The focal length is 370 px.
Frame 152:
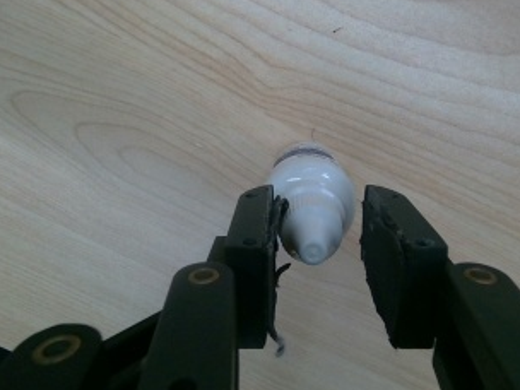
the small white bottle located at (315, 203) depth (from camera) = 98 millimeters.
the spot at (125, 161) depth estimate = 170 millimeters.
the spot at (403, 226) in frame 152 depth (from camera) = 80 millimeters.
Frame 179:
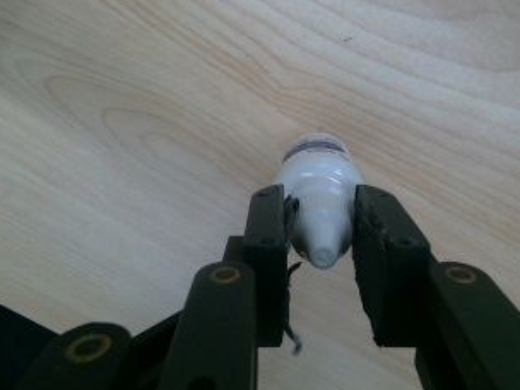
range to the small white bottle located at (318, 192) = 106 millimeters.
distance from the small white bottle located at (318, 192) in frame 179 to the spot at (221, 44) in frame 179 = 98 millimeters.
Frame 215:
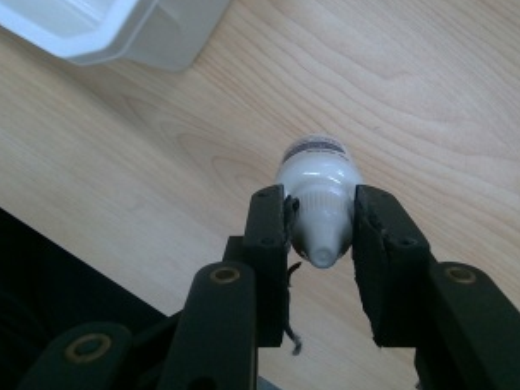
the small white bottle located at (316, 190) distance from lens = 106 millimeters.
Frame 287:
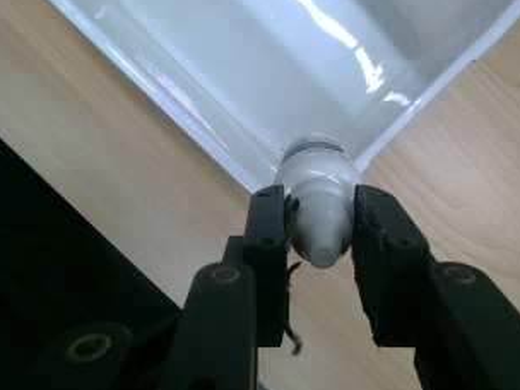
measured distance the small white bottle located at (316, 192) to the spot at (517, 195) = 283 millimeters.
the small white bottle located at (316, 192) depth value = 106 millimeters.
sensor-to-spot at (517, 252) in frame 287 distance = 310 millimeters.
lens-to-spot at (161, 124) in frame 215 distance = 275 millimeters.
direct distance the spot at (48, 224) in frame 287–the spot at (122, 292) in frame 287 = 126 millimeters.
